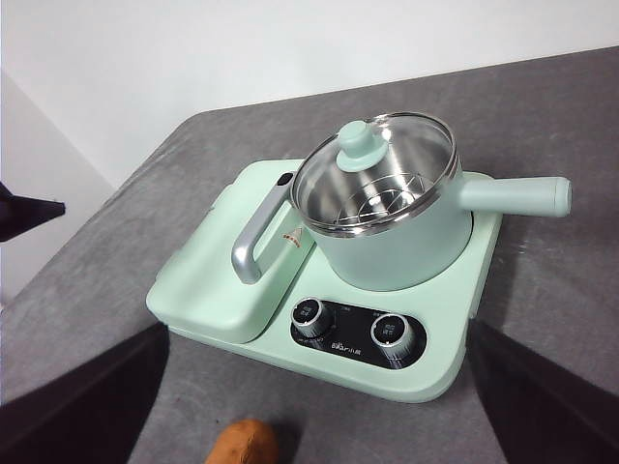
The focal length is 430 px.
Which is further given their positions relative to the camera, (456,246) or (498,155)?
(498,155)

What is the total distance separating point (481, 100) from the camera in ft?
2.123

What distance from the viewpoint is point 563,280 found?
406 mm

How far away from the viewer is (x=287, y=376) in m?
0.457

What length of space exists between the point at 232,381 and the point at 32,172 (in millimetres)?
1232

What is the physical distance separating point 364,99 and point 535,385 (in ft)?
2.486

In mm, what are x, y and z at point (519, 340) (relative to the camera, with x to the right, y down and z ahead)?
(178, 97, 385)

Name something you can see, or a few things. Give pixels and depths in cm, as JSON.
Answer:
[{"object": "curved steel handle", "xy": [248, 235], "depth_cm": 44.7}]

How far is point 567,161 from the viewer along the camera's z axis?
0.500m

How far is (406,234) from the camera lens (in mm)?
362

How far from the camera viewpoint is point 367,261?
387 mm

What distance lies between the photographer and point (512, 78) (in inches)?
25.68

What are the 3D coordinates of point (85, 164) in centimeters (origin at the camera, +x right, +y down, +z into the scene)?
(-79.0, -22.5, 149.5)

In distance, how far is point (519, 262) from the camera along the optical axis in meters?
0.437

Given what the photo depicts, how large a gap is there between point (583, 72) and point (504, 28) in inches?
5.37

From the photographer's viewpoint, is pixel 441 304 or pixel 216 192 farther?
pixel 216 192

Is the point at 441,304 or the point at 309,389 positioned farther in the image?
the point at 309,389

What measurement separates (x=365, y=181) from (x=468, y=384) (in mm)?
199
